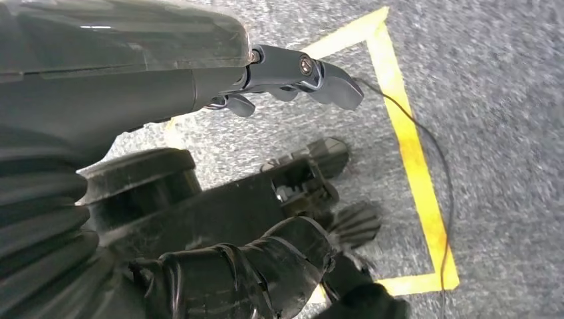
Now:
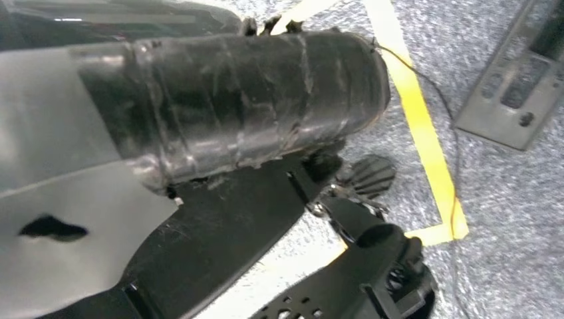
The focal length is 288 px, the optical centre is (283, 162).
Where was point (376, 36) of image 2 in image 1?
[379, 85]
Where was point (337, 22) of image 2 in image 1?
[343, 67]
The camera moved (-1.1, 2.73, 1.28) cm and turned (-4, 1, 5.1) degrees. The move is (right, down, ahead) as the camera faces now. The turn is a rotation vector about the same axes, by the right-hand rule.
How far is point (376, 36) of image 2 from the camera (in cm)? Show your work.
Same point in image 1: (379, 85)
Lens distortion: small
Without the rotation = (379, 85) rotated by (4, -1, -5.1) degrees = (367, 55)
Disparity in y = 55 - 36 = 19 px
Pixels from centre = 55 - 162 = -107 px
Depth = (focal length * move down - pixels from centre * move ahead) / disparity = (288 * 2.73 - (-107) * 1.28) / 19 = (786.24 - (-136.96)) / 19 = 923.2 / 19 = 48.6 cm
